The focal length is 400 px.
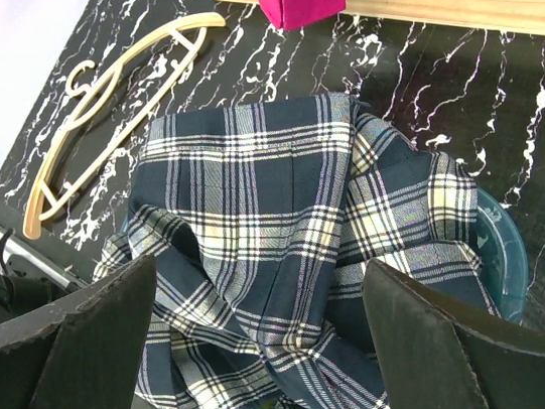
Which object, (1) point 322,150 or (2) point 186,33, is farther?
(2) point 186,33

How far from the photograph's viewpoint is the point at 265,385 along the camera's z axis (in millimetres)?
337

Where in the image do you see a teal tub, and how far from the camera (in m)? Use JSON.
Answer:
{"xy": [503, 263], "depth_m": 0.283}

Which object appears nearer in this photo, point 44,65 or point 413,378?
point 413,378

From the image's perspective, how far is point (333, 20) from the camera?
1.631 ft

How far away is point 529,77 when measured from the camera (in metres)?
0.395

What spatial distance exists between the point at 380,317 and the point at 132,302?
0.079 metres

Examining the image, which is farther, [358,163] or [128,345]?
[358,163]

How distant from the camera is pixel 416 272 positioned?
0.958 feet

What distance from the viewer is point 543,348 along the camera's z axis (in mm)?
67

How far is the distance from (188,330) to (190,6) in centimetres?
48.2

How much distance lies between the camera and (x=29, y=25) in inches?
26.08

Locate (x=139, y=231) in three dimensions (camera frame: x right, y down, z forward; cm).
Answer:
(-11.4, 2.3, 33.5)

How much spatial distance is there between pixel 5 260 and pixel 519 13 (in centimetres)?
73.3

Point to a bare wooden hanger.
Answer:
[104,112]

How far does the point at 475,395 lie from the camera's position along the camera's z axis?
0.071m

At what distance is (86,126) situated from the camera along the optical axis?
2.007ft

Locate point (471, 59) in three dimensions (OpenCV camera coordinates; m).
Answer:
(0.209, -0.151, 0.421)

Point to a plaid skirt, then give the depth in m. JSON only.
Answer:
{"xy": [266, 202], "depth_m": 0.320}

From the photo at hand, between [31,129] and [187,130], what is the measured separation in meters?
0.474
